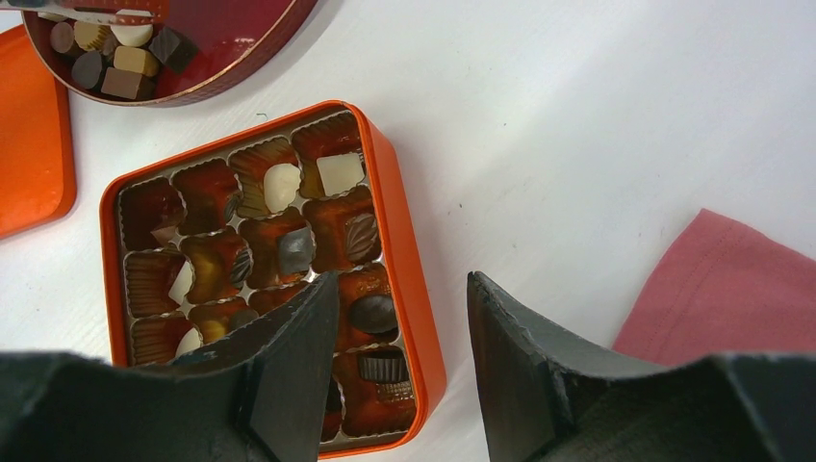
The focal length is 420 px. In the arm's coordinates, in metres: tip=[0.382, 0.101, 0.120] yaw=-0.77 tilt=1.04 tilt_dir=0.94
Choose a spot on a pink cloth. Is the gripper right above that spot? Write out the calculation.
Pink cloth: pixel (726, 298)
Spot straight below the gripper: (446, 283)
Error right in the image ≈ 0.148 m
Error up in the image ≈ -0.009 m
Image right, in the arm's axes = (cos(yaw), sin(yaw)) = (cos(-0.77), sin(-0.77)) = (0.718, -0.696)
Image up, in the arm's axes = (-sin(yaw), cos(yaw)) = (0.696, 0.718)
Move = error right · image right + error up · image up = 0.148 · (0.718, -0.696) + (-0.009) · (0.696, 0.718) = (0.100, -0.109) m
New position = tip + move = (0.382, 0.101) + (0.100, -0.109) = (0.482, -0.008) m
Length of the move = √(0.100² + (-0.109)²) = 0.148 m
Lined up (within 0.02 m)? 0.148 ≥ 0.02, so no
